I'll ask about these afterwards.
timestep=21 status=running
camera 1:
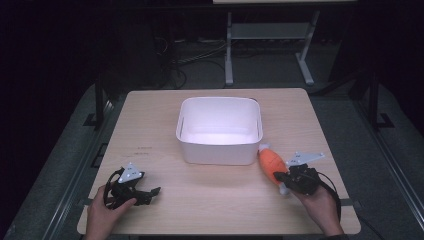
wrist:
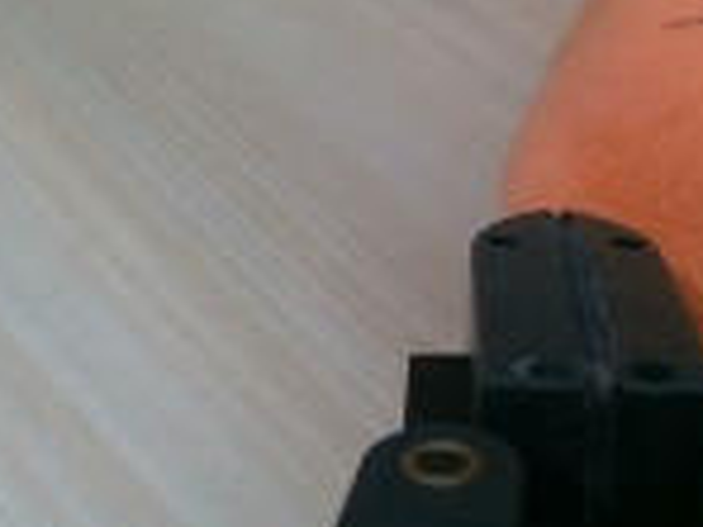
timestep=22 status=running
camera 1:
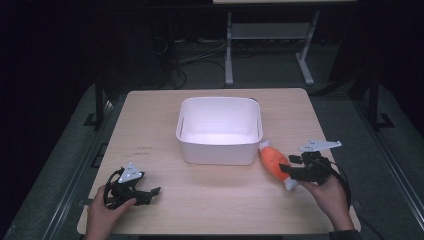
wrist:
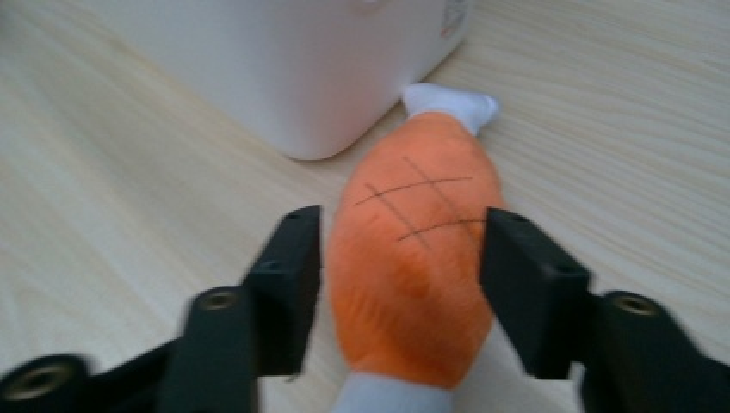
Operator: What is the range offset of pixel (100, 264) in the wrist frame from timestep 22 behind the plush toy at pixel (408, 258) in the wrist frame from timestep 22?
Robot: 7.2 cm
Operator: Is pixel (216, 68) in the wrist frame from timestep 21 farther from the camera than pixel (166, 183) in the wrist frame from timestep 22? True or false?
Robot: false
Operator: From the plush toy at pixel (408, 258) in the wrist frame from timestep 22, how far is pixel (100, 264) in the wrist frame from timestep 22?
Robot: 17.3 cm
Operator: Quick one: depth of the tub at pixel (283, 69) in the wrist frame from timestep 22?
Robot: 15.7 cm
